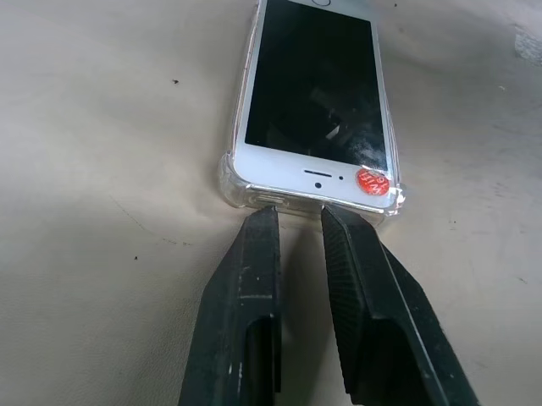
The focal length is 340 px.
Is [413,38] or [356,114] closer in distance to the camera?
[356,114]

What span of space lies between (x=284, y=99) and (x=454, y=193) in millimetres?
72

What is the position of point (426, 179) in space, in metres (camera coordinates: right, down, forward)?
(0.059, -0.009, 0.126)

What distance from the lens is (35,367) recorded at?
0.242 ft

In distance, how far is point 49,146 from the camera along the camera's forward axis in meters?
0.101

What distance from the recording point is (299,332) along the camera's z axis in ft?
0.282

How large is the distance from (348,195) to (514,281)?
0.063 meters

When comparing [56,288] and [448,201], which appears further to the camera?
[448,201]

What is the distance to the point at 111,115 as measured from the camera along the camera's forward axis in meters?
0.111

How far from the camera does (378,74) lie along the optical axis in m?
0.135

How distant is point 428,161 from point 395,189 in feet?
0.116

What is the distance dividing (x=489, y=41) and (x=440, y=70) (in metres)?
0.058

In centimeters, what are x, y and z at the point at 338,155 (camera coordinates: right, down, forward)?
(2.2, -1.6, 11.0)

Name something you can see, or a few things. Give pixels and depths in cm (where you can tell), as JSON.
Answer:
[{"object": "clear plastic phone case", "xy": [226, 173]}, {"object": "small red sticker", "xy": [373, 180], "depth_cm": 10.7}]

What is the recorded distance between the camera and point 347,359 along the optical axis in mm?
68

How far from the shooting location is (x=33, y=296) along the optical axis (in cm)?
8.1

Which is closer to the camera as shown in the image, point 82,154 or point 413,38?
point 82,154

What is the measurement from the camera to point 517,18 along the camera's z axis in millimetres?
214
